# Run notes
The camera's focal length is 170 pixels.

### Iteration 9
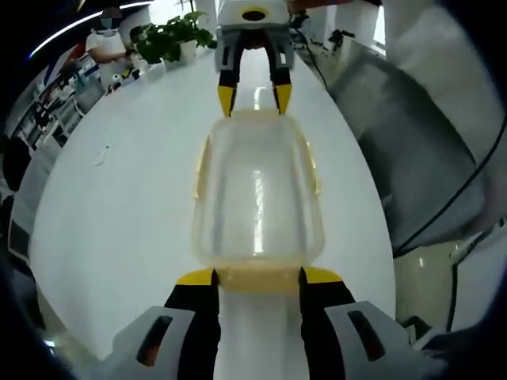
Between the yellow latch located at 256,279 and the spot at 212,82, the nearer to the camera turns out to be the yellow latch located at 256,279.

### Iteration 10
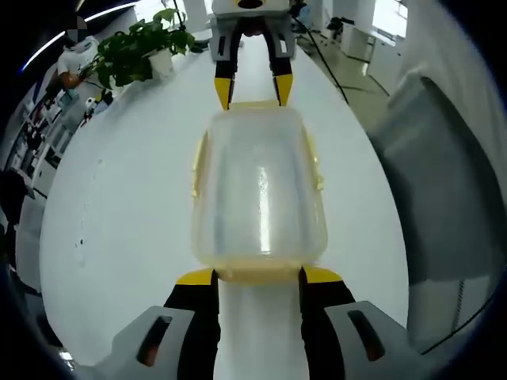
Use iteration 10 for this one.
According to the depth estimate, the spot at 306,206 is 20cm from the camera.
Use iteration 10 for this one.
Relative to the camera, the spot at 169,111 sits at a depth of 32cm.
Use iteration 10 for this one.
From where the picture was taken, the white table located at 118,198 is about 23cm away.
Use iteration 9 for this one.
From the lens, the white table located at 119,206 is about 22cm away.
